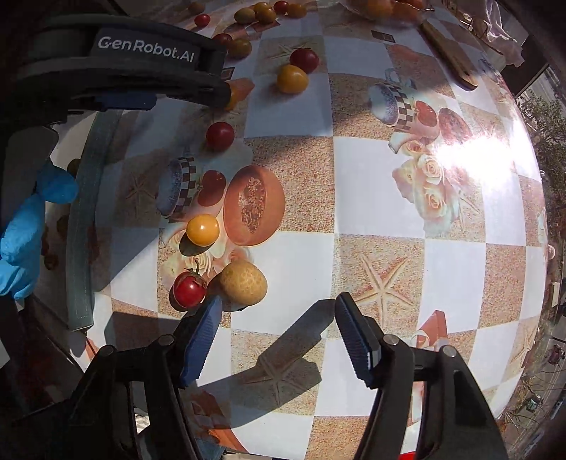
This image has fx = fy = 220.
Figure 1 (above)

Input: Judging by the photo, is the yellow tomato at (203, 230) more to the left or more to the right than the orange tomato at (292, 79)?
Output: Left
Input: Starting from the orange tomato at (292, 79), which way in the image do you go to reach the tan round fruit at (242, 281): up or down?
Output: Down
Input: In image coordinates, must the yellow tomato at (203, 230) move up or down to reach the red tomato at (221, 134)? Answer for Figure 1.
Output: Up
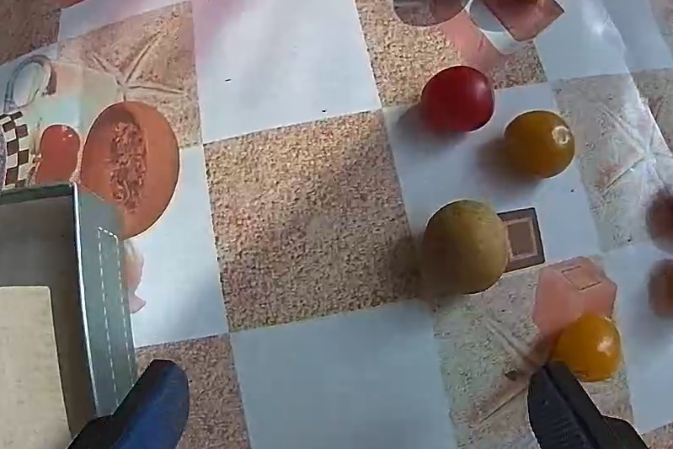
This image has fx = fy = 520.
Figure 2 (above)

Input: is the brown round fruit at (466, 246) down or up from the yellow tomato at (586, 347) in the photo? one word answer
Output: Up
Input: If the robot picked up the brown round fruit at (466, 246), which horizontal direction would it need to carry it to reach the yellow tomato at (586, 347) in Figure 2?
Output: Right
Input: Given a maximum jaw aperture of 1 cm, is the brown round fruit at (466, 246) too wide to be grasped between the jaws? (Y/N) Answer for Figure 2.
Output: Y
